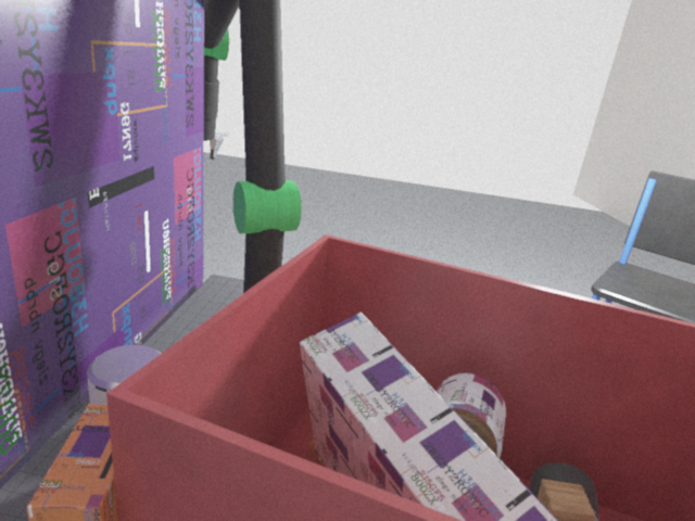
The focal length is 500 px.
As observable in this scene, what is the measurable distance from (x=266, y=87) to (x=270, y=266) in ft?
0.747

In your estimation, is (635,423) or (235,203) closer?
(635,423)

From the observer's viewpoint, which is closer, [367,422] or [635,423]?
[367,422]

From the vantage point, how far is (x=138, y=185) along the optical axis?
648mm

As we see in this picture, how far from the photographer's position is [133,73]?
595 mm

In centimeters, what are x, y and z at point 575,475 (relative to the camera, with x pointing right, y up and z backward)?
(21.2, -20.1, -46.6)

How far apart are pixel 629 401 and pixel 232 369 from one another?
364 mm

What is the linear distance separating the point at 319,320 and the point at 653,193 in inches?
75.47

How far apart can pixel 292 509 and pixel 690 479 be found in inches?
16.58

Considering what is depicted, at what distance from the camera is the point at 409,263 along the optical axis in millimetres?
499

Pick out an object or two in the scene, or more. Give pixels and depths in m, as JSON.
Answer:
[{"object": "block", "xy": [565, 500], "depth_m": 0.395}]

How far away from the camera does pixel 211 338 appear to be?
0.344 metres

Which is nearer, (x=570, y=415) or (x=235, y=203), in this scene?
(x=570, y=415)

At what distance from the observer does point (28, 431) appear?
1.691 feet

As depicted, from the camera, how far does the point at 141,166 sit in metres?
0.648

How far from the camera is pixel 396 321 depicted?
527 millimetres

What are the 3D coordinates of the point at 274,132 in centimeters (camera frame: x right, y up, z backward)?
(-9.2, 16.0, -62.5)

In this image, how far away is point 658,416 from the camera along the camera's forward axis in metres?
0.462
